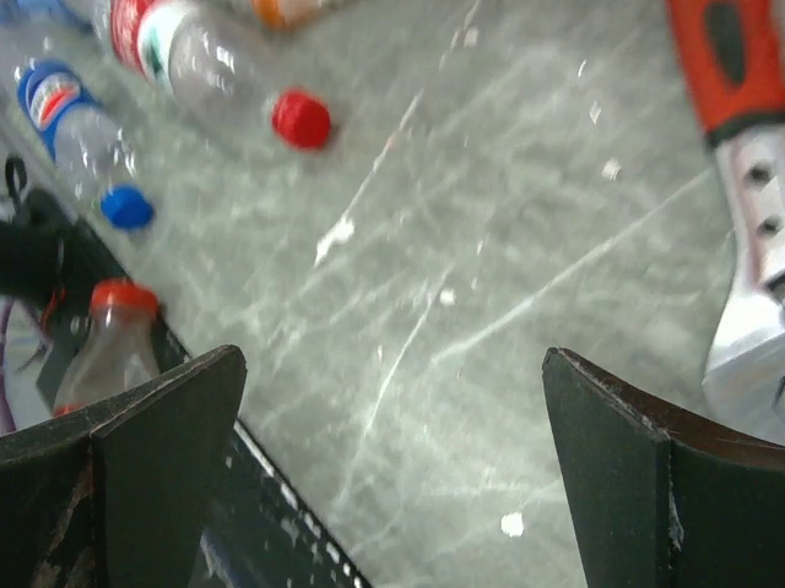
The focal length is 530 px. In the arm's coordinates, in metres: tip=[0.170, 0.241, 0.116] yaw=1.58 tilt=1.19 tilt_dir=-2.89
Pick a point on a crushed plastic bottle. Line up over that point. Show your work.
Crushed plastic bottle: at (77, 129)
Where the gripper would land: (526, 384)
Offset right in the image ≈ -0.324 m
Offset up in the image ≈ 0.202 m
Image right, in the arm's axes = (cos(yaw), sin(yaw)) = (cos(1.58), sin(1.58)) = (-0.009, 1.000)
Image up, in the arm's axes = (-sin(yaw), cos(yaw)) = (-1.000, -0.009)
Move = offset right * image right + offset up * image up = -0.324 * (-0.009, 1.000) + 0.202 * (-1.000, -0.009) = (-0.199, -0.326) m
Goal = tip + move = (0.170, 0.241) + (-0.199, -0.326) = (-0.029, -0.085) m
Length of the move = sqrt((-0.199)^2 + (-0.326)^2) = 0.382 m
Lined up before the move (within 0.02 m)? 0.382 >= 0.02, so no
